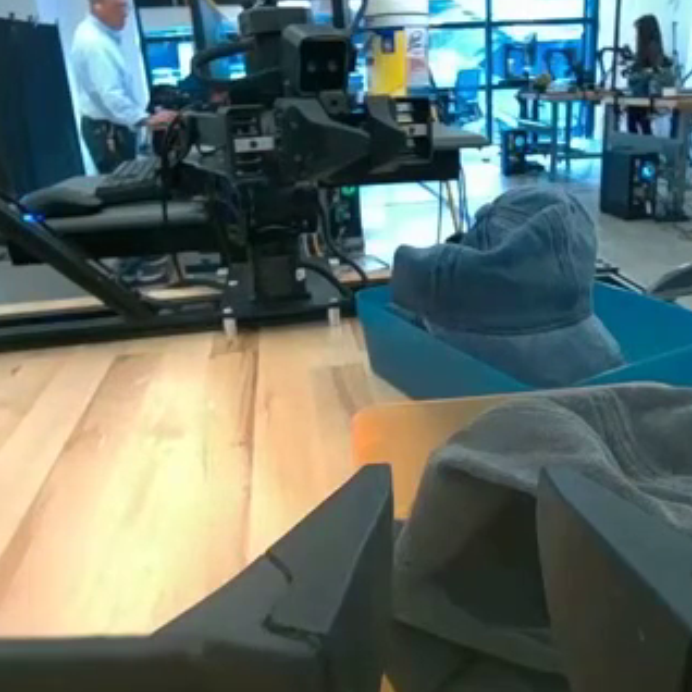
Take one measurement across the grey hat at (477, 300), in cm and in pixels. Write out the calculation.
True size ~ 12.7 cm
Edge pixels: (413, 315), (592, 275)
Size in the image = sqrt((592 - 413)**2 + (315 - 275)**2) = 183 px
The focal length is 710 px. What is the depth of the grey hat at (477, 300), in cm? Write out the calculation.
Distance from the camera = focal length * true size / size in the image = 710 * 12.7 / 183 = 49.3 cm
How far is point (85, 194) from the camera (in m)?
1.047
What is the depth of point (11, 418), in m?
0.555
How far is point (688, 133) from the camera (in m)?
4.316
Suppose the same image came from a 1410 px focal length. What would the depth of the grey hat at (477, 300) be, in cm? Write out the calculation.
Distance from the camera = focal length * true size / size in the image = 1410 * 12.7 / 183 = 97.9 cm
